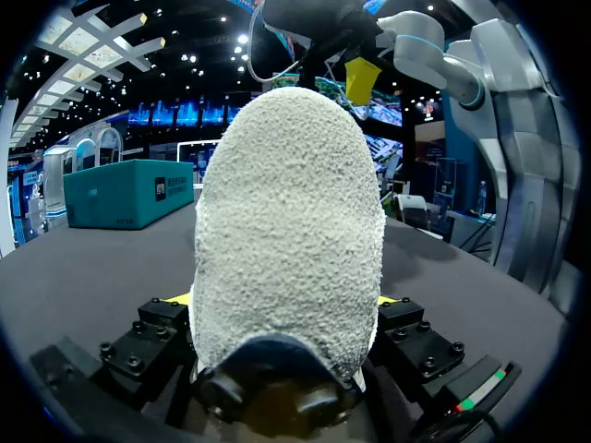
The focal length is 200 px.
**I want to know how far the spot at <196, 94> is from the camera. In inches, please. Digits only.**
154.7

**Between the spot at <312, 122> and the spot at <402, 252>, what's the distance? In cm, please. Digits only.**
28.1

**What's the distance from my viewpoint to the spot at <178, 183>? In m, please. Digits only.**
0.502

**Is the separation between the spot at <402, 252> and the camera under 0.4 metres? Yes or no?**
yes

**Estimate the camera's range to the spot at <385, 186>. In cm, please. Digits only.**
246.2

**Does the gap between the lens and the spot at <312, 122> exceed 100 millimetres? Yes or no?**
no

